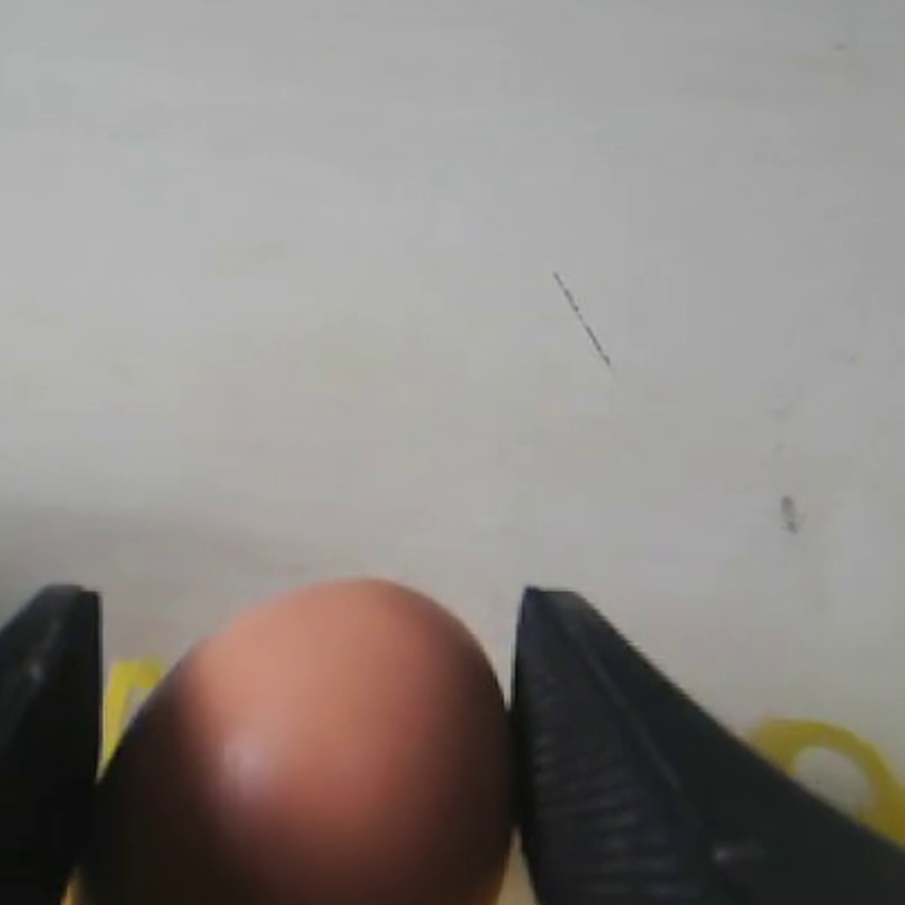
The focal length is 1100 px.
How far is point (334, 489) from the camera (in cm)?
21.5
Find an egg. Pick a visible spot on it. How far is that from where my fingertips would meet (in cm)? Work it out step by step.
Where the fingertips would meet: at (314, 666), depth: about 12.0 cm
Egg: at (305, 800), depth: about 9.5 cm
Ahead = object depth - fingertip depth = 9.5 - 12.0 = -2.5 cm
Right of the fingertips: about -0.1 cm
Down from the fingertips: about 0.5 cm
Distance = sqrt(ahead^2 + right^2 + down^2) = sqrt((-2.5)^2 + (-0.1)^2 + 0.5^2) = 2.6 cm
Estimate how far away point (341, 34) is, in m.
0.29
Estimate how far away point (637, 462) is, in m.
0.21
